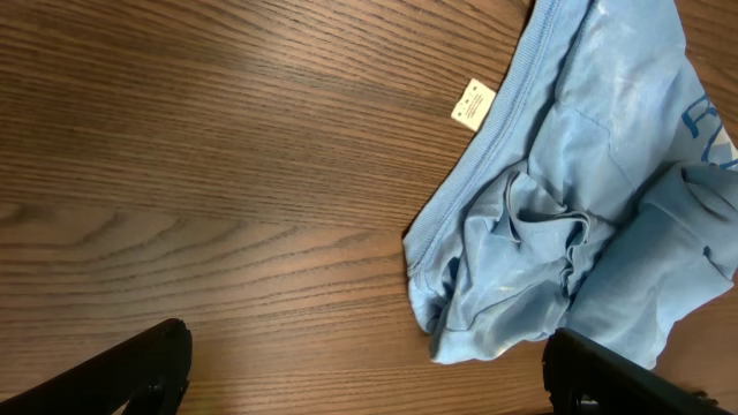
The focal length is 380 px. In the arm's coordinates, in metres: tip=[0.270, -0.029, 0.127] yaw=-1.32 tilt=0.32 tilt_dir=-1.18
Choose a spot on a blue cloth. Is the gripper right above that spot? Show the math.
Blue cloth: at (597, 138)
Where the gripper would land: (295, 174)
Offset right in the picture: about 0.197 m
Offset up in the picture: about 0.014 m
Picture right, in the arm's axes = (cos(yaw), sin(yaw)) = (cos(-1.32), sin(-1.32)) = (0.248, -0.969)
Picture up, in the arm's axes = (-sin(yaw), cos(yaw)) = (0.969, 0.248)
Move = offset right * picture right + offset up * picture up = 0.197 * (0.248, -0.969) + 0.014 * (0.969, 0.248) = (0.062, -0.187) m
New position = tip + move = (0.270, -0.029) + (0.062, -0.187) = (0.332, -0.216) m
Distance to move = sqrt(0.062^2 + (-0.187)^2) = 0.197 m
Lined up (within 0.02 m)? 0.197 >= 0.02, so no
